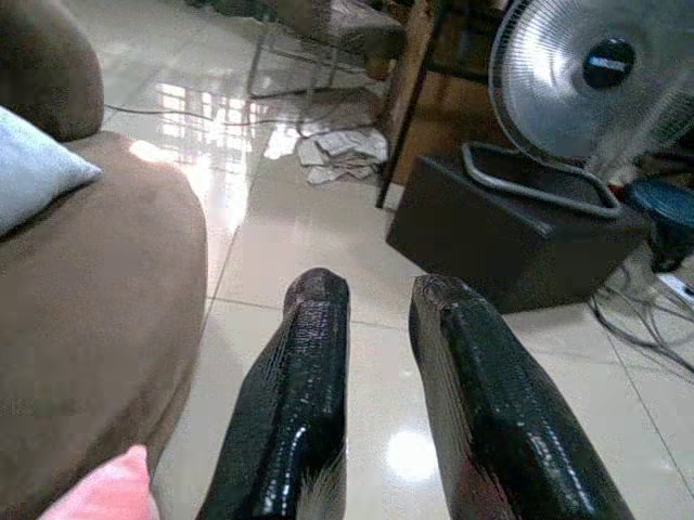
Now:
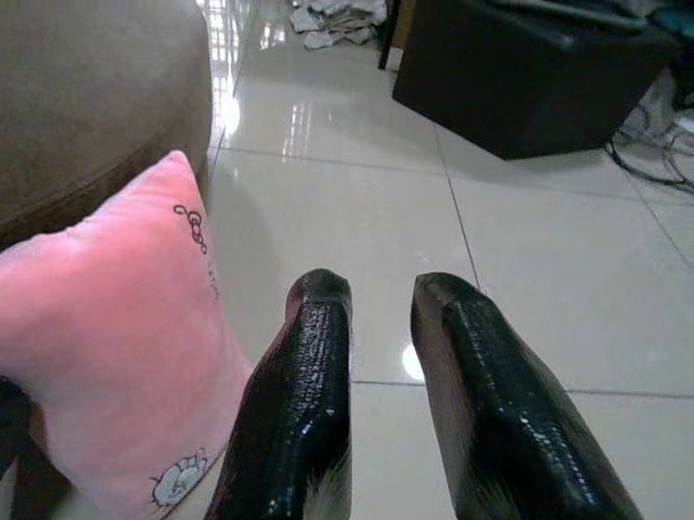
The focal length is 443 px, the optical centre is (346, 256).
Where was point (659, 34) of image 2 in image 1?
[633, 218]
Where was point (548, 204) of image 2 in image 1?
hidden
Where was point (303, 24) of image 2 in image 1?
[309, 158]
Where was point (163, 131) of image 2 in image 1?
[150, 372]
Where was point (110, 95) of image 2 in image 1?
[103, 358]
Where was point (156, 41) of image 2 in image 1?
[155, 280]
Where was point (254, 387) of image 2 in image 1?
on the gripper
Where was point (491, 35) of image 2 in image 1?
[477, 210]
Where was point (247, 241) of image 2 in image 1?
[230, 408]
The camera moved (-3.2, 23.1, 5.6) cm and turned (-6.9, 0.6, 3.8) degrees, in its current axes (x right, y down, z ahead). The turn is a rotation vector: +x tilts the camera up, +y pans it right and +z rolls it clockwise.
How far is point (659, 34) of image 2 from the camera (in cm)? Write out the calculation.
In image 1: (633, 218)
Lens distortion: small
Without the rotation = (633, 218) rotated by (6.9, -0.6, -3.8) degrees = (627, 145)
Parallax in y = 145 - 34 = 111 px
Pixels from centre = 145 - 256 = -111 px
Depth = (focal length · move down - pixels from centre · move ahead) / parallax = (443 · 23.1 - (-111) · 5.6) / 111 = (10233.3 - (-621.6)) / 111 = 10854.9 / 111 = 97.8 cm
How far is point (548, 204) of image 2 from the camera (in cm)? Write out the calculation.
In image 1: hidden, so can't triangulate
Depth ≈ 101.6 cm
